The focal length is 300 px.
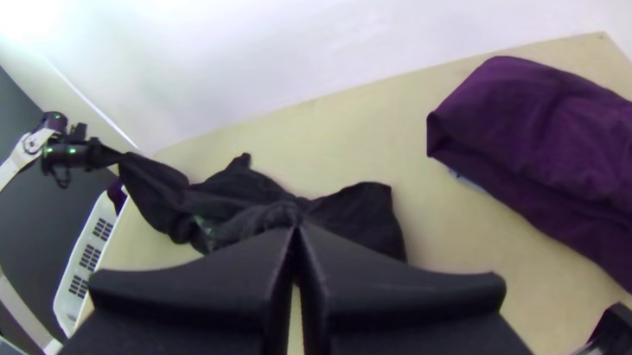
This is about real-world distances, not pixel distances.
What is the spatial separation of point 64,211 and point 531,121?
184.7 cm

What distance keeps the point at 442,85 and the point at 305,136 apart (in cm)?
25.0

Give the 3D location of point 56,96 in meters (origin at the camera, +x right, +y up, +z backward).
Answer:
(-1.236, 0.361, -0.974)

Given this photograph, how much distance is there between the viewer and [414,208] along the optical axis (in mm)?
340

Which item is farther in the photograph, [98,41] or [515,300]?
[98,41]

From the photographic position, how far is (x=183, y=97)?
32.41 inches

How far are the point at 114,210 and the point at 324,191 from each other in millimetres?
1050

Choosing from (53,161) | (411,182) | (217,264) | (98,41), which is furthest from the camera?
(98,41)

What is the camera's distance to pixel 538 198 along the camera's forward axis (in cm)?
23.3

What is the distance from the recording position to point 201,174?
2.081 ft

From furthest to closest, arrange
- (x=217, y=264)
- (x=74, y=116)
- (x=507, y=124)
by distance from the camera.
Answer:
(x=74, y=116) → (x=507, y=124) → (x=217, y=264)

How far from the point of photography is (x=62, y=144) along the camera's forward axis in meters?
0.462

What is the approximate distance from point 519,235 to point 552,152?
91 millimetres

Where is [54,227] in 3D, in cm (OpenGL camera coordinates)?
(-137.7, -30.7, -110.4)

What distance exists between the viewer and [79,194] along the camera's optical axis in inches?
50.25

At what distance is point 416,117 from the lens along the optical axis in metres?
0.417

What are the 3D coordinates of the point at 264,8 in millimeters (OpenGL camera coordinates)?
(-104, 352, -541)

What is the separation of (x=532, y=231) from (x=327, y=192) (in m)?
0.277

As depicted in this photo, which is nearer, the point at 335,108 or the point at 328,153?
the point at 328,153

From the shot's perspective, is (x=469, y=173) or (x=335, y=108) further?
(x=335, y=108)

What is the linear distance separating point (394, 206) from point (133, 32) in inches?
30.89

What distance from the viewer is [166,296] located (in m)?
0.037

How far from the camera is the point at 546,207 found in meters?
0.224
